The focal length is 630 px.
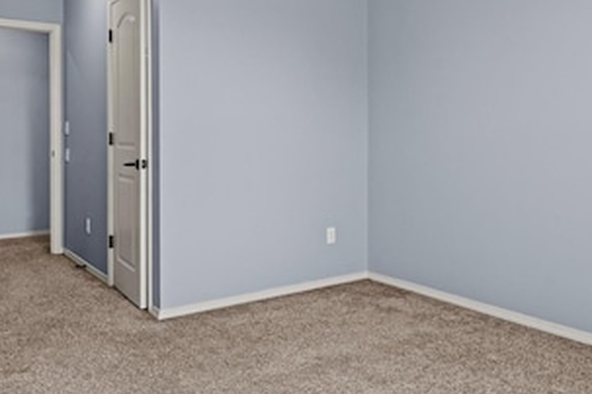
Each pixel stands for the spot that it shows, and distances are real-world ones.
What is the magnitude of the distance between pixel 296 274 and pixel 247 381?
5.20 feet

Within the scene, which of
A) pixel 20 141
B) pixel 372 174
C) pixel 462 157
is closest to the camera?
pixel 462 157

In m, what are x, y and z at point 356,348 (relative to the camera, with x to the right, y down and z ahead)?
(0.33, 0.79, 3.45)

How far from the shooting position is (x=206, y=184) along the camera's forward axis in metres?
4.12

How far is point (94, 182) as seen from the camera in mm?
5185

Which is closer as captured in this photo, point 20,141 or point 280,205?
point 280,205

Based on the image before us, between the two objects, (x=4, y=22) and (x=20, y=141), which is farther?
(x=20, y=141)

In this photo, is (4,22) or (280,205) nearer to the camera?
(280,205)

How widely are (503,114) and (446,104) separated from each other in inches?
18.7

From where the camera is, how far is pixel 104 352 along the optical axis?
3.49m

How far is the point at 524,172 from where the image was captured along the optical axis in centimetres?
369

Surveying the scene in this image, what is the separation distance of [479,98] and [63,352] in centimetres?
282

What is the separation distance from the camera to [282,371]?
316 cm

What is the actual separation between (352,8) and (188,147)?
173cm

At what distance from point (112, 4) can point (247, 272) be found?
2.20 meters

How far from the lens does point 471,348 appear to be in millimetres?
3407

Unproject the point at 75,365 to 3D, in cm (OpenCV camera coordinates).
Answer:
(-108, 81, 331)

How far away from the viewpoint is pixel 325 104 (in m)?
4.62

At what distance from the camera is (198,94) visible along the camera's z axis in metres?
4.03

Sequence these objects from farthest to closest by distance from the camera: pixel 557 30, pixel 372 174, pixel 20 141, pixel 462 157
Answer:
pixel 20 141, pixel 372 174, pixel 462 157, pixel 557 30

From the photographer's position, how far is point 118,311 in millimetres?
4236

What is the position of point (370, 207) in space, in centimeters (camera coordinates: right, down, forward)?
(59, 7, 493)

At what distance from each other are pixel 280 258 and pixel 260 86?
47.7 inches
